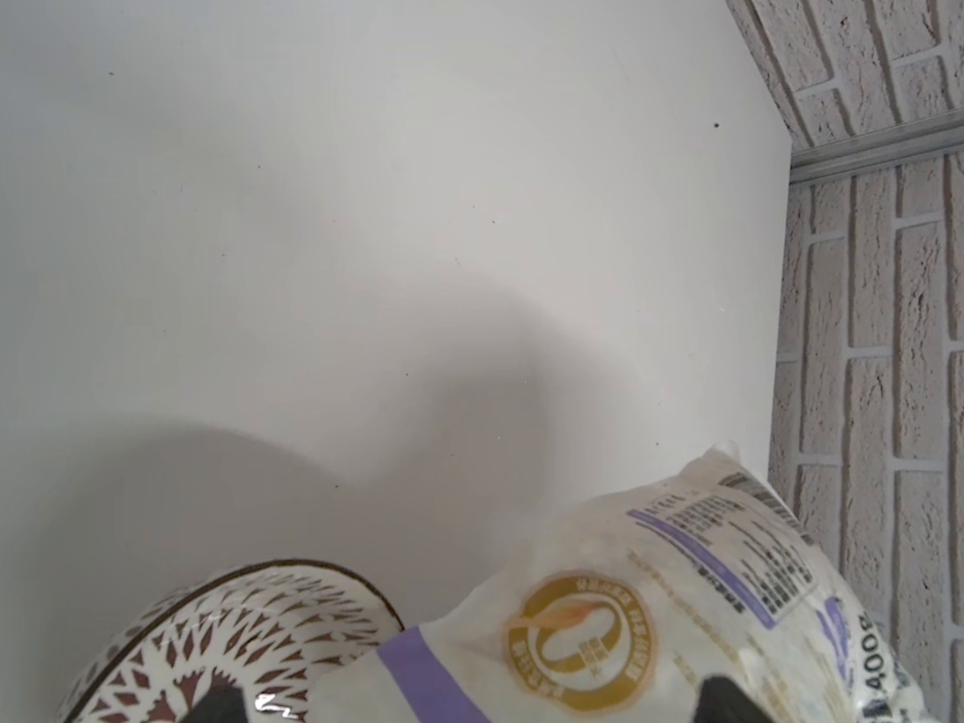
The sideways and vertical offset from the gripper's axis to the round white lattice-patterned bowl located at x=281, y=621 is 6.1 cm left and 6.3 cm down.
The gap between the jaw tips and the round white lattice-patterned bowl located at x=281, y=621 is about 11.1 cm.
